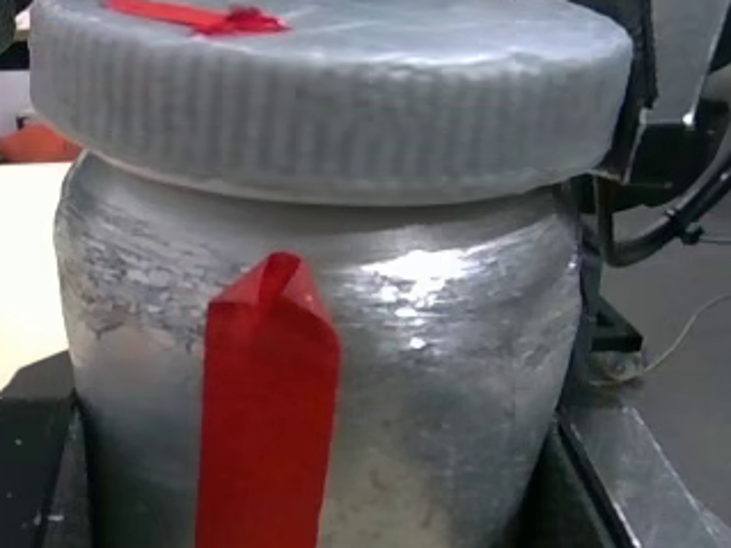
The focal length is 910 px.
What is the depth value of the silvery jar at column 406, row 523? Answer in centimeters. 6.8
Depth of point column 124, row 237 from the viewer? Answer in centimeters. 6.5
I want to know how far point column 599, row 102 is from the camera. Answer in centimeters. 6.8
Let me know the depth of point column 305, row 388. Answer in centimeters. 6.2
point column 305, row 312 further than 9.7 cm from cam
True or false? False
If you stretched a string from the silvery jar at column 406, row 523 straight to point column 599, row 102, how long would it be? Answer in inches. 1.3
